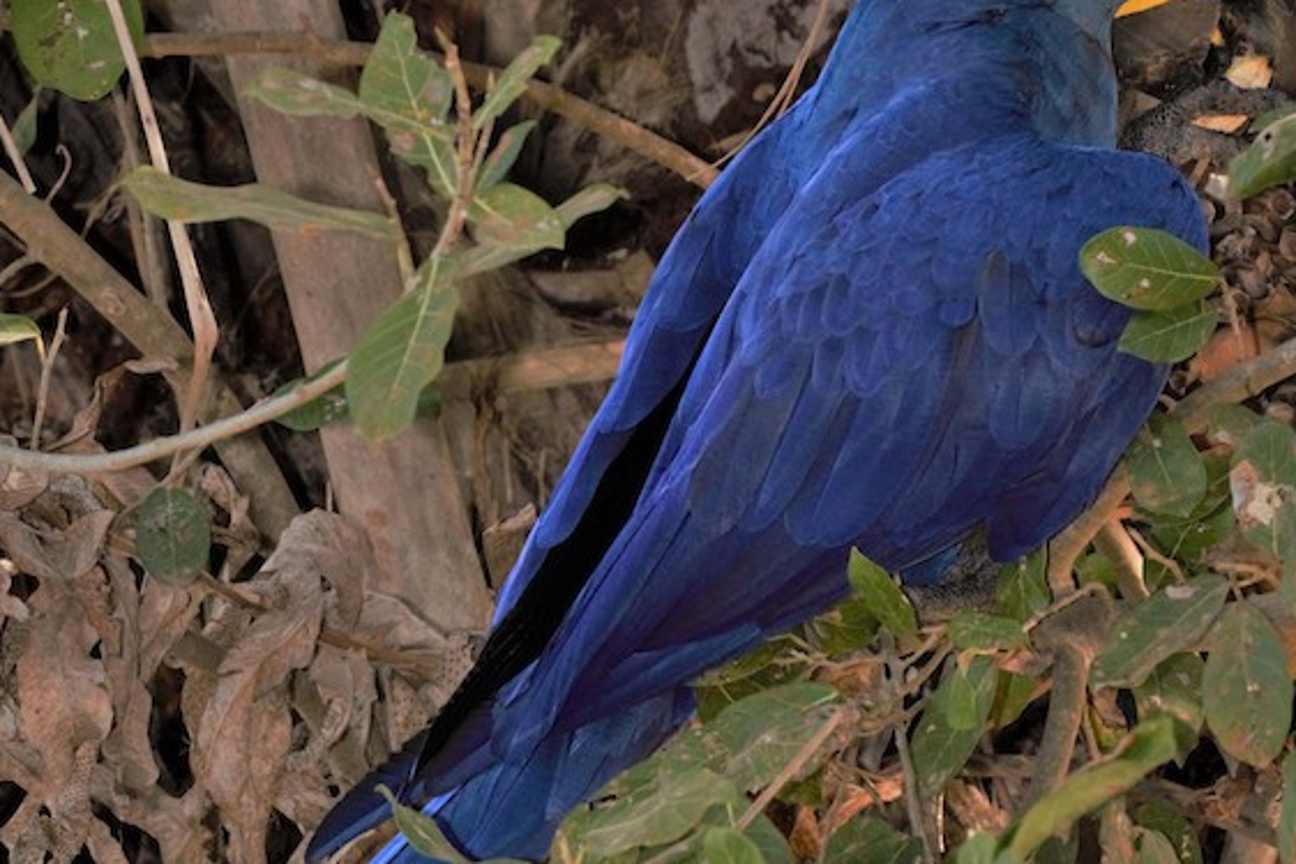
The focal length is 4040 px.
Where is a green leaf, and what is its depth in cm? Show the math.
Pixel: (247, 206)
Endpoints: (123, 187), (400, 229)
Apparent span = sqrt((400 - 123)**2 + (229 - 187)**2) = 280 px
Physical span ~ 10.4 cm
Depth = focal length * physical span / apparent span = 4040 * 10.4 / 280 = 150.1 cm
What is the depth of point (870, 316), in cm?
171.0
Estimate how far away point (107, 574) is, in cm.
186.0
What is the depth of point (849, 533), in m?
1.705
